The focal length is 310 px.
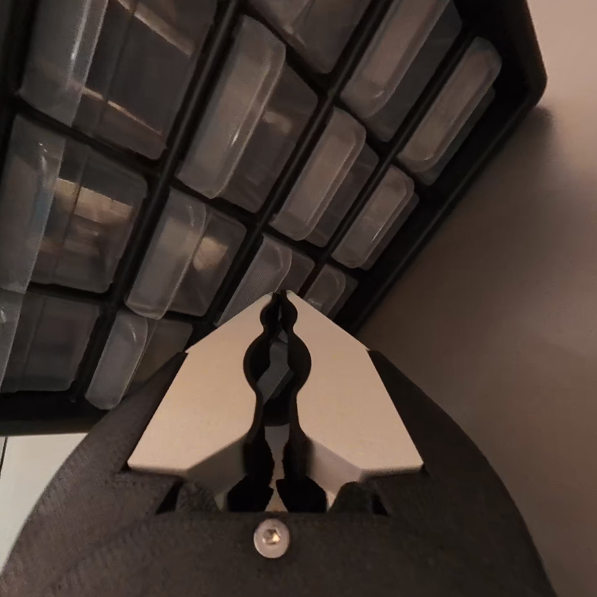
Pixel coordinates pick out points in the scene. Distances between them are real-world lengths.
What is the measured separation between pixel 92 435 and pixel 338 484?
0.057m

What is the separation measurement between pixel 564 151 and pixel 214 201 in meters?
0.176

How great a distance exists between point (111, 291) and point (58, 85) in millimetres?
74

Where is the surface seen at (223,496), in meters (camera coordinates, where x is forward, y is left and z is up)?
(0.071, 0.019, -0.048)

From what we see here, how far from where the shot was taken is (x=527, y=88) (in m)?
0.168

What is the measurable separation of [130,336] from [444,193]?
186mm

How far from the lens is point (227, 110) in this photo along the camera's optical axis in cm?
11.2

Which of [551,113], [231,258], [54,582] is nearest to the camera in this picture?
[54,582]

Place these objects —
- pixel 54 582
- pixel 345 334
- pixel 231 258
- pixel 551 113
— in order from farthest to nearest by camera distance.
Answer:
pixel 551 113 → pixel 231 258 → pixel 345 334 → pixel 54 582

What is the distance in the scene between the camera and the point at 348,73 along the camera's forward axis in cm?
13.2

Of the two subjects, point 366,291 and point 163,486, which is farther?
point 366,291

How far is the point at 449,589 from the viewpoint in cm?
4.3

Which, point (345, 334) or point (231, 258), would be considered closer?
point (345, 334)

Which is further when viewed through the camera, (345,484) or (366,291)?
(366,291)

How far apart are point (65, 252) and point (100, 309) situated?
0.030m

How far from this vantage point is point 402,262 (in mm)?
199

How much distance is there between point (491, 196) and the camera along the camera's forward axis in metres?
0.190

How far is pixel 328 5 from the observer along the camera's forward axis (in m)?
0.117

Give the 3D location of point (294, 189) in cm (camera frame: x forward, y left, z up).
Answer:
(14.6, 0.3, 4.9)

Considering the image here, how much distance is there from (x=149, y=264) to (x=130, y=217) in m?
0.019

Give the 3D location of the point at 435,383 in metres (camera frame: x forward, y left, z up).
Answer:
(0.182, -0.078, -0.051)

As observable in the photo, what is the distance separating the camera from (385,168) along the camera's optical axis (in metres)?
0.166

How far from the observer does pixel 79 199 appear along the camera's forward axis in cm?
10.7
